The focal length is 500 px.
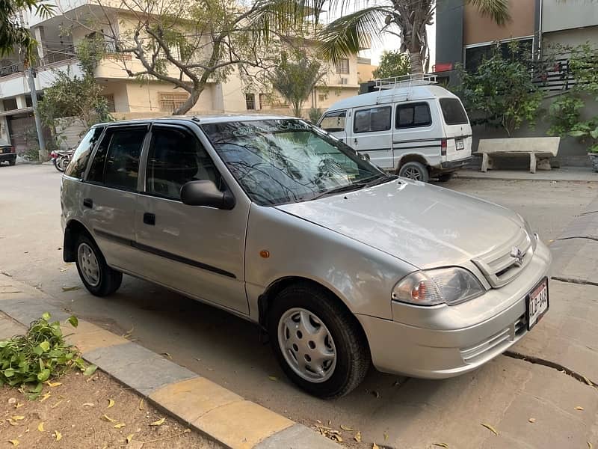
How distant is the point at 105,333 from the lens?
3.83m

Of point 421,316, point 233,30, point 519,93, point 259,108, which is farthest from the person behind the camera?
point 259,108

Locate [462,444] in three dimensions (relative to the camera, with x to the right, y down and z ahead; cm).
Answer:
(85, 114, 257)

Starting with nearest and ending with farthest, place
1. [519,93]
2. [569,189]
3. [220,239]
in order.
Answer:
[220,239] < [569,189] < [519,93]

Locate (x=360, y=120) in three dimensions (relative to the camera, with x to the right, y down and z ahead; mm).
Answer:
(1390, -2350, 11180)

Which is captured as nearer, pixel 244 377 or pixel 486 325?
pixel 486 325

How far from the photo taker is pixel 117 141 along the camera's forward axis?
4527mm

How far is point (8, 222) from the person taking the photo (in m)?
9.41

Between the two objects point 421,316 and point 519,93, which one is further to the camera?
point 519,93

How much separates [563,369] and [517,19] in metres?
13.0

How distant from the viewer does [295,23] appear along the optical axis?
10789 mm

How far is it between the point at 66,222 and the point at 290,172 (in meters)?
2.80

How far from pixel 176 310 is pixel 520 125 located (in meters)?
11.4

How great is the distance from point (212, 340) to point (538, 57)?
41.5ft

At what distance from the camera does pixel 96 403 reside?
111 inches

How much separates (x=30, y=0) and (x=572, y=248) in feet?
19.9

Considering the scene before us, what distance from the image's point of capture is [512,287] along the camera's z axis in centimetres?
281

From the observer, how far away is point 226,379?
340 cm

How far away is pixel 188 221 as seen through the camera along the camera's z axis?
11.7ft

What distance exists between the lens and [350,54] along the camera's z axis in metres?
12.5

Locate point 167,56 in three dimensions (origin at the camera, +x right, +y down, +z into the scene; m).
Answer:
(-4.25, -5.41, 15.98)

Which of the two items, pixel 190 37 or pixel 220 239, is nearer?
pixel 220 239

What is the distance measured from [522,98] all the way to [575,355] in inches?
421
